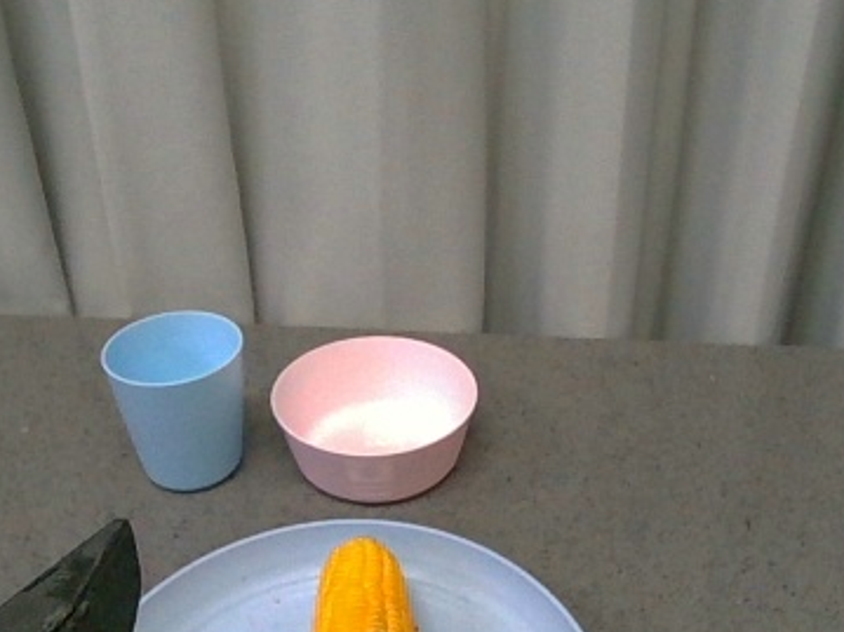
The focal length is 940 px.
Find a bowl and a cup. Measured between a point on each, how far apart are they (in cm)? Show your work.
Bowl: pixel (372, 409), depth ≈ 60.6 cm
Cup: pixel (170, 409), depth ≈ 50.6 cm
Gap in the image plane ≈ 10.4 cm
Depth gap = 60.6 - 50.6 = 10.0 cm
Total distance = sqrt(gap in the image plane^2 + depth gap^2) = sqrt(10.4^2 + 10.0^2) = 14.4 cm
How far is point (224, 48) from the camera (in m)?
0.623
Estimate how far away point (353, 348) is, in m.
0.608
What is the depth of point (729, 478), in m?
0.551
